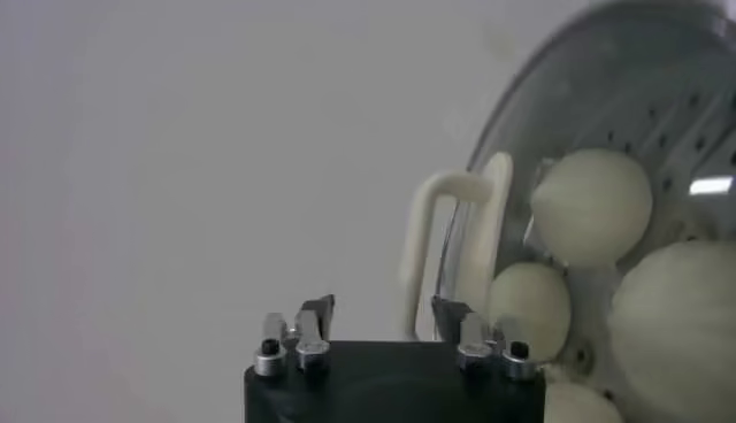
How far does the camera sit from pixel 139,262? 52.3 cm
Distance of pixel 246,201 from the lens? 54.6 cm
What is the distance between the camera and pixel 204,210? 53.7 cm
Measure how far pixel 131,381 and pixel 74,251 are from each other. 19.5 cm
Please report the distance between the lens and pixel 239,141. 54.4 cm
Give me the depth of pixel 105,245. 51.7 cm
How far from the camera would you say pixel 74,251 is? 51.2 cm
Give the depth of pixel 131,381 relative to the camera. 51.5 cm
